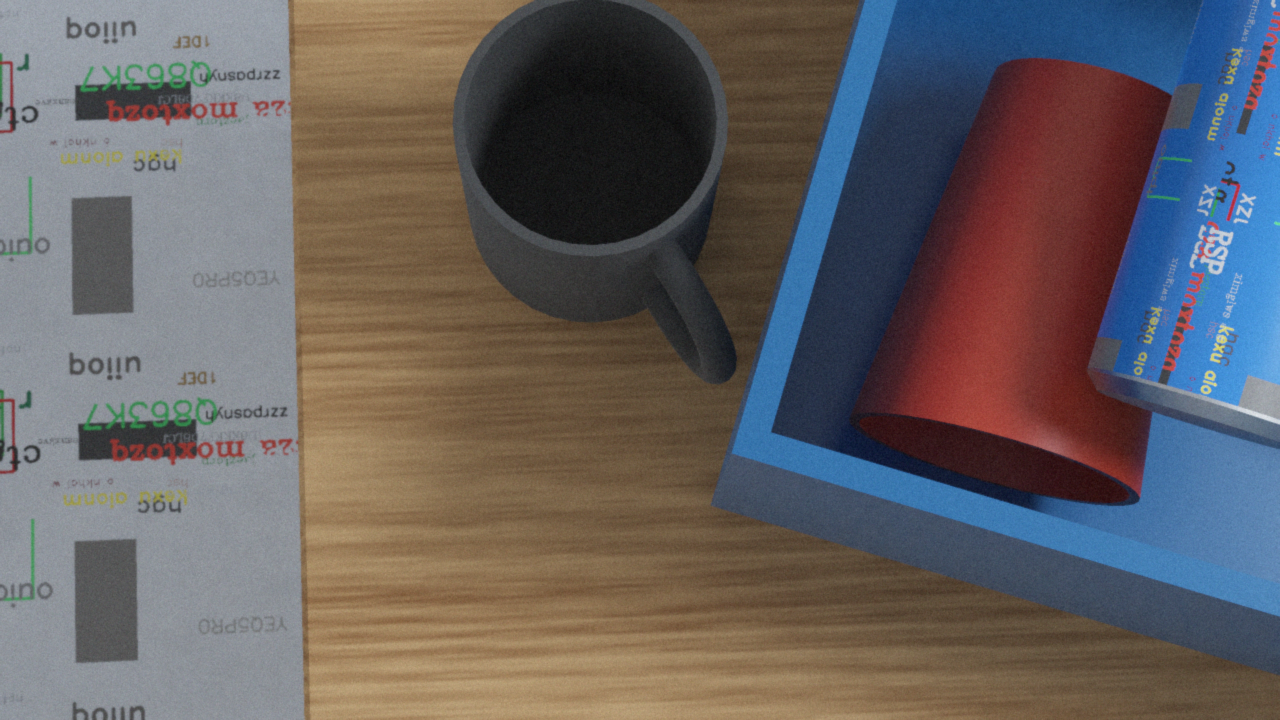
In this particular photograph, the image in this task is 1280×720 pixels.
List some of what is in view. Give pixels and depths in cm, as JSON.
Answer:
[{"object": "mug", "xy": [598, 167], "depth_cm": 81.9}]

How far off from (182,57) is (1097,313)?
3.075 feet

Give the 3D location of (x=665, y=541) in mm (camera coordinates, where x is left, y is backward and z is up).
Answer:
(-8, -805, -54)

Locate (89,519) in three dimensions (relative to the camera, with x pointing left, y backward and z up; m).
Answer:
(0.310, -1.530, -0.090)

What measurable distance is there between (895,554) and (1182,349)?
5.41 inches

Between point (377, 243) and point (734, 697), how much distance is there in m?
0.173

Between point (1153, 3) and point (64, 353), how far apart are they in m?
0.868

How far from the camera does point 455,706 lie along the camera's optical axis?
0.796 meters

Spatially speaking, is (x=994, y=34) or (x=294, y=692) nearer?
(x=994, y=34)

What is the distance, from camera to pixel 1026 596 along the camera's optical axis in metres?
0.796

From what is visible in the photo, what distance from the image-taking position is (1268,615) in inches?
27.11

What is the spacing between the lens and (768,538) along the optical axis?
2.644ft

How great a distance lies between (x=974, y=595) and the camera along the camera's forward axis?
80.4 centimetres

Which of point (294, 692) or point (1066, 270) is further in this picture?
point (294, 692)

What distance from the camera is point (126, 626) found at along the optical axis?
1520 mm

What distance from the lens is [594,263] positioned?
2.385 ft

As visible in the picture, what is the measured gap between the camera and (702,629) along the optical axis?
801 mm

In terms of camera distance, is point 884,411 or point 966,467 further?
point 966,467
